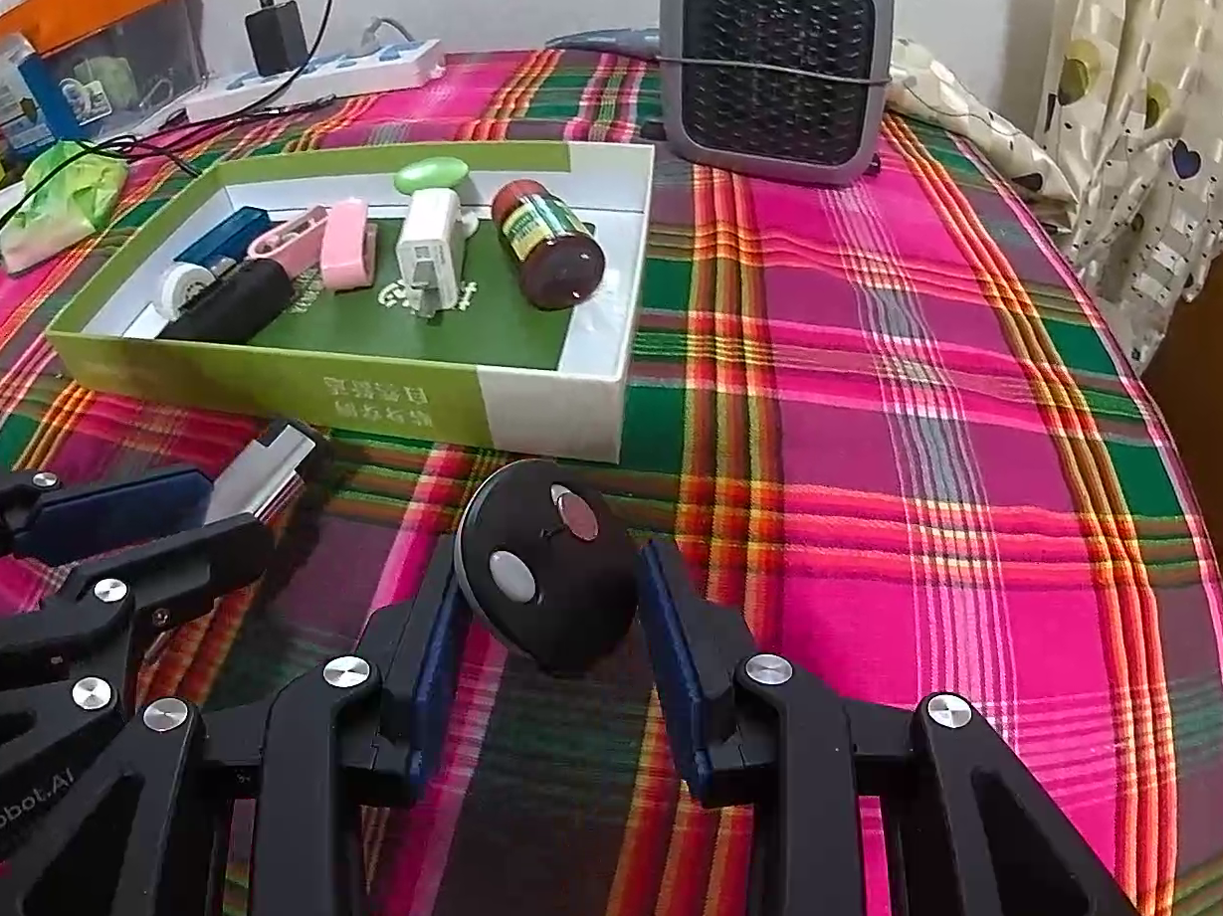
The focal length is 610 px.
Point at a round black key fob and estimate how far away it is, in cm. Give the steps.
Pixel: (544, 561)
Edges: (482, 486), (616, 645)
Span in the image = sqrt((616 - 482)**2 + (645 - 486)**2) = 208 px
Physical span ~ 3.9 cm
Distance from the camera = focal length * physical span / span in the image = 610 * 3.9 / 208 = 11.4 cm
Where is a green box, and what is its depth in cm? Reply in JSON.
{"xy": [566, 409], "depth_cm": 16.4}
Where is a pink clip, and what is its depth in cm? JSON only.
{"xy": [351, 238], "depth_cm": 23.6}
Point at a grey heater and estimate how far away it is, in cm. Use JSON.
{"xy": [771, 23], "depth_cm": 23.3}
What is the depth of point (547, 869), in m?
0.104
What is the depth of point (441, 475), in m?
0.180
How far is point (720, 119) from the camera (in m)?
0.276
